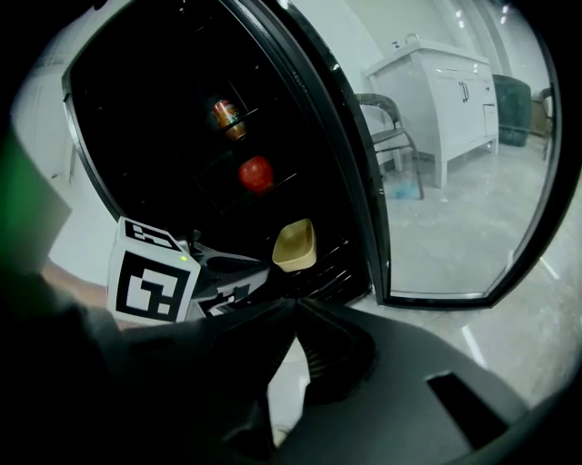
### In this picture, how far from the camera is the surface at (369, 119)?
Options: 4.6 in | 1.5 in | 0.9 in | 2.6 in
4.6 in

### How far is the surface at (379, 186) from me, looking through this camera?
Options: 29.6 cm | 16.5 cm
16.5 cm

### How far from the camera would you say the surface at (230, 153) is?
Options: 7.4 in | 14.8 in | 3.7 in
14.8 in

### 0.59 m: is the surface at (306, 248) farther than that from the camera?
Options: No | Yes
No

